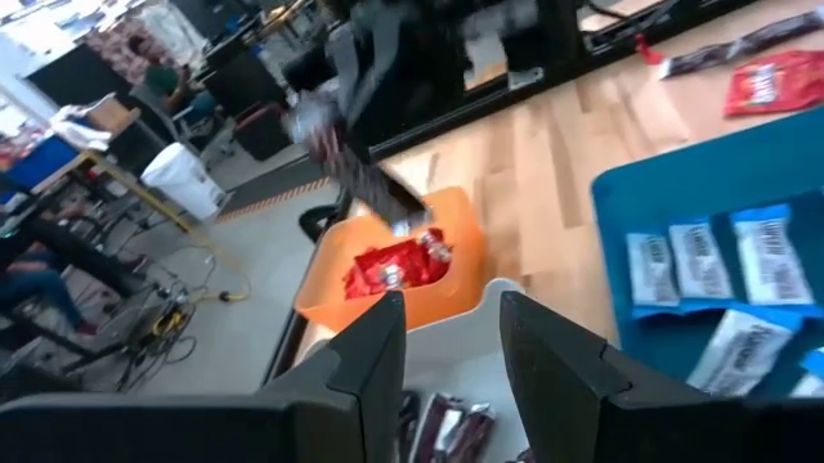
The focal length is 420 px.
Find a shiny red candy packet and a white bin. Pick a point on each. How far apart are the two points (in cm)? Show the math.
Shiny red candy packet: at (416, 268), depth ≈ 40.6 cm
White bin: at (175, 174), depth ≈ 360.9 cm
Offset across the image ≈ 216.5 cm
Depth offset = 360.9 − 40.6 = 320.3 cm
Distance = √(offset across the image² + depth offset²) = √(216.5² + 320.3²) = 386.6 cm
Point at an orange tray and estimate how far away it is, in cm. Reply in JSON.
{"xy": [442, 300], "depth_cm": 35.5}
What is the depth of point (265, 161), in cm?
424.6
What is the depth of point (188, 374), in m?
2.273
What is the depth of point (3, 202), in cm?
248.7
